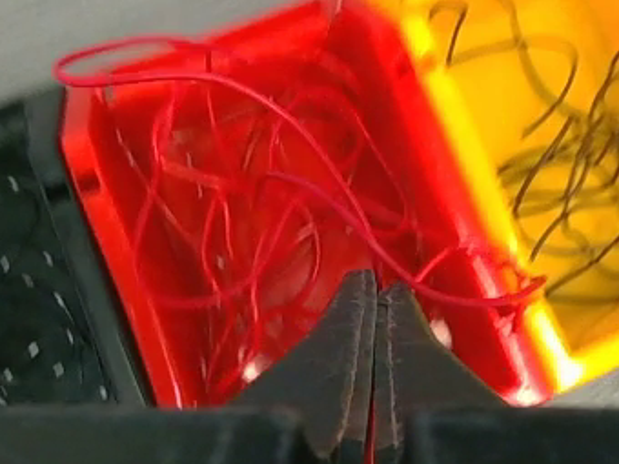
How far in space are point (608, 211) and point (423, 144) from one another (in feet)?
0.39

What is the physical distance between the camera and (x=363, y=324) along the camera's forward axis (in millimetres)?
115

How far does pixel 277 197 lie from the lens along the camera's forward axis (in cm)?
31.0

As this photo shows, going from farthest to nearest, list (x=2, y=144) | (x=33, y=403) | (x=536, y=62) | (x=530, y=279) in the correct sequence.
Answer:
(x=536, y=62) → (x=33, y=403) → (x=2, y=144) → (x=530, y=279)

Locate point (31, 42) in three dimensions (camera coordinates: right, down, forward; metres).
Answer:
(-0.121, -0.083, 0.324)

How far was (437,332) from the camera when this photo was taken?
0.854ft

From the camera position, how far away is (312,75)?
0.29 metres

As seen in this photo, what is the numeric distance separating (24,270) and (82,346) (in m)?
0.04

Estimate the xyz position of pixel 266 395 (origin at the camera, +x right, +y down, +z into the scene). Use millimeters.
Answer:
(-5, 20, 87)

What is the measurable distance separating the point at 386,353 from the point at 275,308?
205mm

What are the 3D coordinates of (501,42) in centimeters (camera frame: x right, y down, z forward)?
(8.9, -8.7, 31.9)

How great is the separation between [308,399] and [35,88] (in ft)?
0.91

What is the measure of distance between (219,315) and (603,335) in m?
0.15

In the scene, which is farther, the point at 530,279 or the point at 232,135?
the point at 232,135

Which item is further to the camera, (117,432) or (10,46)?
(10,46)

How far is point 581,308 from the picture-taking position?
1.004 ft

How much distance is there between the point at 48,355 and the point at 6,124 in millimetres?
94

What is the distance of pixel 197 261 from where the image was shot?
0.982ft

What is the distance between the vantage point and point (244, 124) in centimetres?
31.5

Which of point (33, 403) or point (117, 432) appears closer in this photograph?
point (117, 432)

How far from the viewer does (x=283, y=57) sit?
0.28 metres

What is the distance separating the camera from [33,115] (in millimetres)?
264

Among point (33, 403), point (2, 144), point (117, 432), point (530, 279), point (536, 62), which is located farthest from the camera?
point (536, 62)
